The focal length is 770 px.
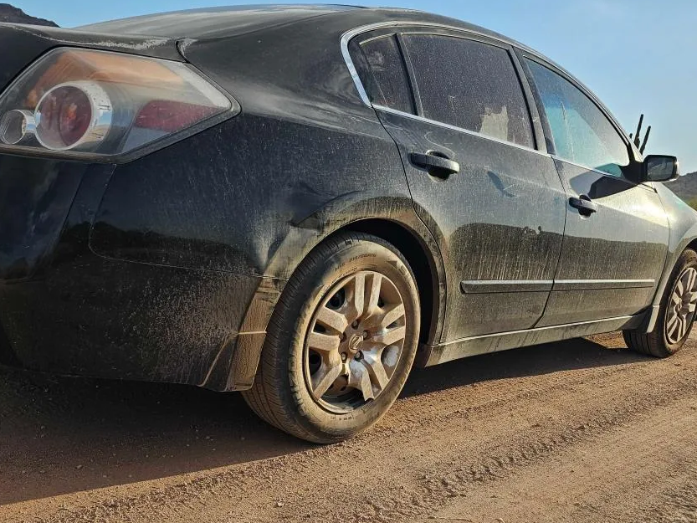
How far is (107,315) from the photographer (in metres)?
2.14

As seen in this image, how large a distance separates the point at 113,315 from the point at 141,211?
30 cm

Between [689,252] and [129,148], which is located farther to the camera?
[689,252]

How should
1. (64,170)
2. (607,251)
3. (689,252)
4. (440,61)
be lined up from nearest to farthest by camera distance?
1. (64,170)
2. (440,61)
3. (607,251)
4. (689,252)

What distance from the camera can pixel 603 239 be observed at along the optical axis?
4095mm

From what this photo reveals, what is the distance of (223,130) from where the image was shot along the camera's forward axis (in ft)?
7.55

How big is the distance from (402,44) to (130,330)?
169 centimetres

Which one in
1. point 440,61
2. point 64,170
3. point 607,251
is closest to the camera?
point 64,170

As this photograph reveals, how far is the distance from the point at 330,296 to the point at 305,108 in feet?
2.08

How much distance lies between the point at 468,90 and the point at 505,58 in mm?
490

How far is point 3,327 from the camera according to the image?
2102 mm

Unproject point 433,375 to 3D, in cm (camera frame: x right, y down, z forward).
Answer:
(44, 60, 403)

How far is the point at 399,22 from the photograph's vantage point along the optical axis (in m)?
3.24

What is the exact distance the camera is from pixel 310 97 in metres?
2.65

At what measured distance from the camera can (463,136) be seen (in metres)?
3.24

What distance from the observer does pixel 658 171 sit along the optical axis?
4574mm

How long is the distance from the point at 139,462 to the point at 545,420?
183 centimetres

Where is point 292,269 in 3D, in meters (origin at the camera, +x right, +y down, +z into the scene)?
(-0.18, 0.03, 2.46)

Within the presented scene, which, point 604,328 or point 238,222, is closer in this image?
point 238,222

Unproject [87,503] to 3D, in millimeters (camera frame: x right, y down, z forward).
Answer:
(-761, 704, 2194)

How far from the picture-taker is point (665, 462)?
304 cm

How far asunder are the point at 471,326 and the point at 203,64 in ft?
5.23

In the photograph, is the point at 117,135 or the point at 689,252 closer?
the point at 117,135
